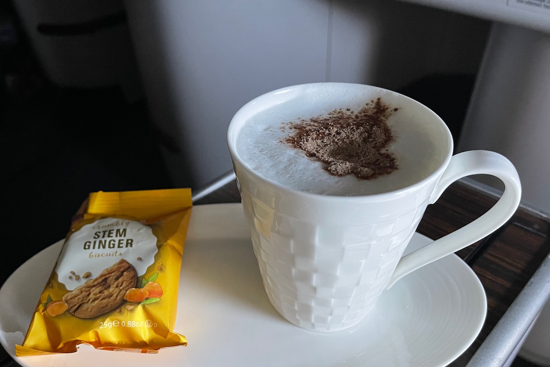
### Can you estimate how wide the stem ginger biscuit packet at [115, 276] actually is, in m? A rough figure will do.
0.07 metres.

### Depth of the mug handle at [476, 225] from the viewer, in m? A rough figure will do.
0.26 metres.

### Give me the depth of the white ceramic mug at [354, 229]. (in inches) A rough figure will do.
9 inches.

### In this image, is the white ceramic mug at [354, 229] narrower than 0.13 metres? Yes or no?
Yes.

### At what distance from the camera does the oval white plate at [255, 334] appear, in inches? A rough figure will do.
11 inches.

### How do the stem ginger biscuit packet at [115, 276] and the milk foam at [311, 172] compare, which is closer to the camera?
The milk foam.

